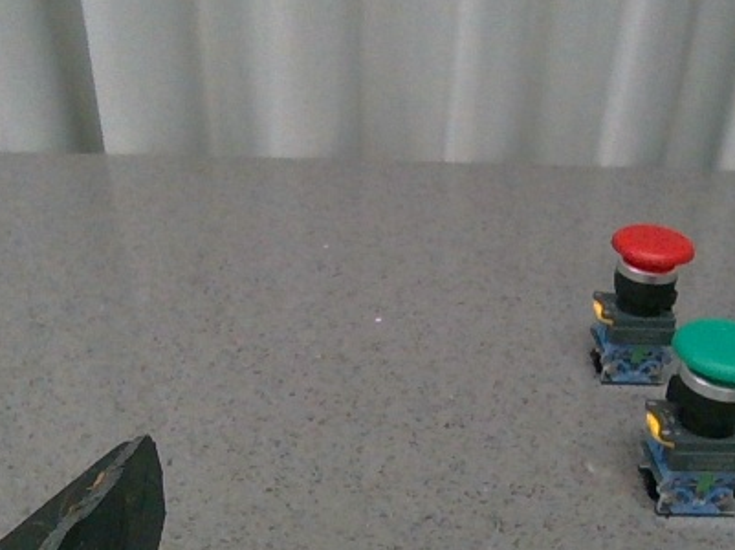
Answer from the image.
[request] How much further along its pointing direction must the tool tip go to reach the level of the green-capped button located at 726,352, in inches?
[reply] approximately 5.7in
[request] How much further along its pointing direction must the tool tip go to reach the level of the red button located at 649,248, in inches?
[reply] approximately 9.1in
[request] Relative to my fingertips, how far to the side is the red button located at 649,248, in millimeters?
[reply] 121mm to the right
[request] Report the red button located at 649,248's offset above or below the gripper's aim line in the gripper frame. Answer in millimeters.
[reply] 81mm down
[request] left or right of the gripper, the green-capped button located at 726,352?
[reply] right
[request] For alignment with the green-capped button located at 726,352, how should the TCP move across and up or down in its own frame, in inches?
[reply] 4.8in to the right / 3.2in down
